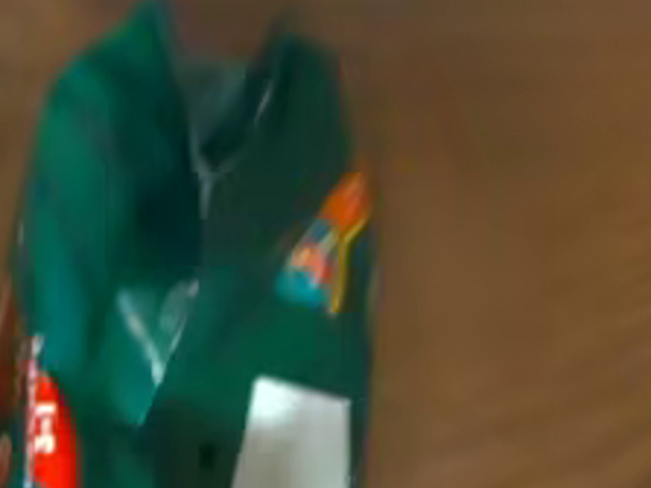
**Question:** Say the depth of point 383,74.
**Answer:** Around 38.1 cm.

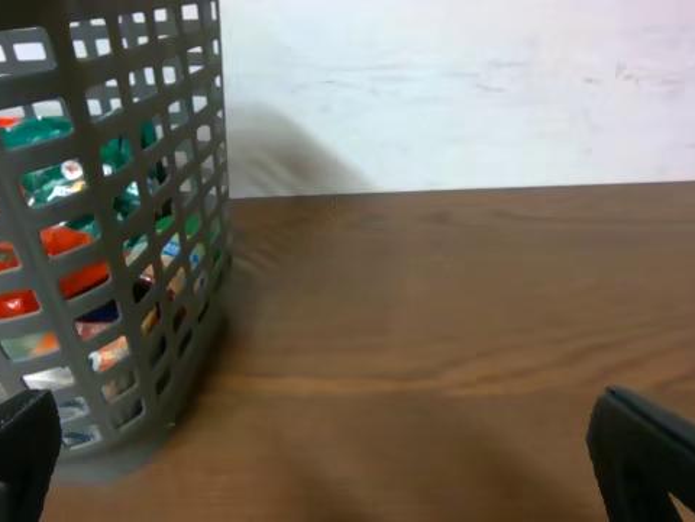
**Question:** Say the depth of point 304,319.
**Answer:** Around 40.3 cm.

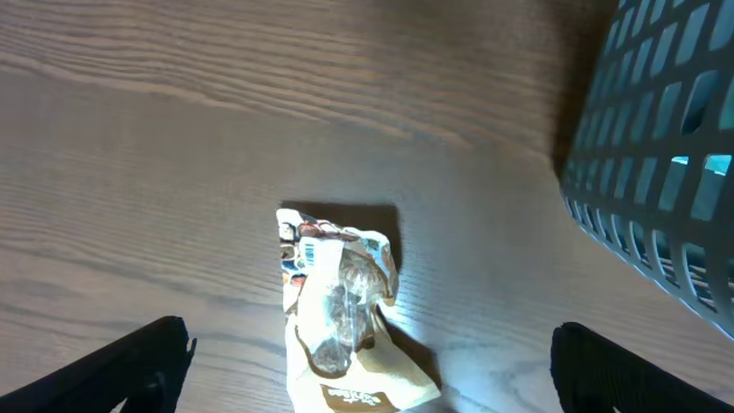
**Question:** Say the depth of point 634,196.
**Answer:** Around 19.1 cm.

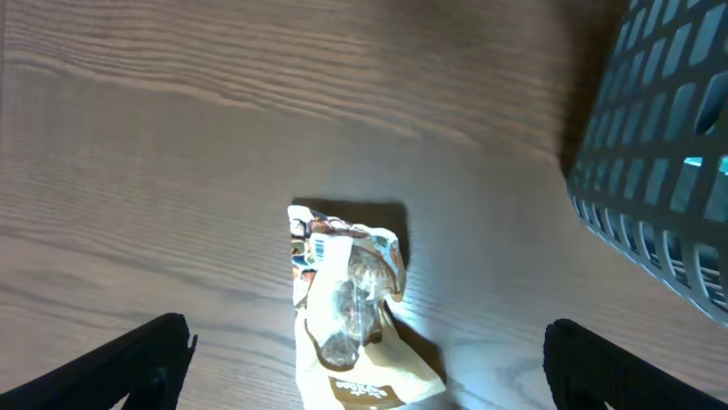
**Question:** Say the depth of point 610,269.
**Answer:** Around 35.1 cm.

